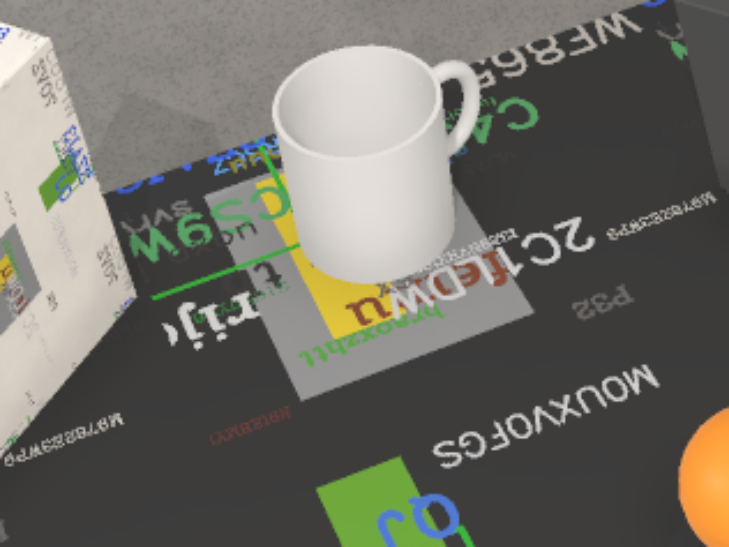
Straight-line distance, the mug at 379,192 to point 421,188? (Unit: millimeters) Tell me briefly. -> 26 millimeters or so.
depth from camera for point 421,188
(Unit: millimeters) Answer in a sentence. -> I'd estimate 879 millimeters.
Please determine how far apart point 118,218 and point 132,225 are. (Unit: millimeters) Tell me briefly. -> 11 millimeters
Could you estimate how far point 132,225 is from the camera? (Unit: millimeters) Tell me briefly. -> 972 millimeters, roughly.
